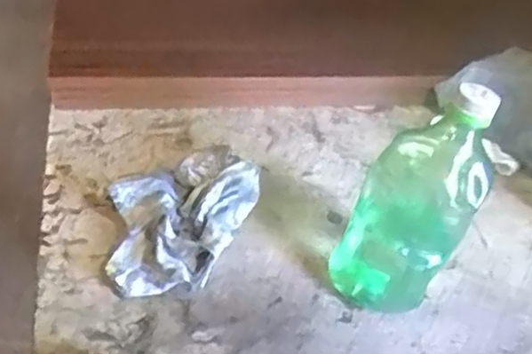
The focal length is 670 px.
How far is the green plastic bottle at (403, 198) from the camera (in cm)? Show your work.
Endpoints: (481, 84), (356, 307)
Physical span ≈ 20.6 cm
Span in the image = √((481 - 356)² + (307 - 84)²) = 256 px
Depth = focal length · physical span / span in the image = 670 · 20.6 / 256 = 53.9 cm
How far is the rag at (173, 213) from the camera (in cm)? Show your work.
Endpoints: (108, 196), (259, 196)
Physical span ≈ 14.1 cm
Span in the image = 259 - 108 = 151 px
Depth = focal length · physical span / span in the image = 670 · 14.1 / 151 = 62.6 cm
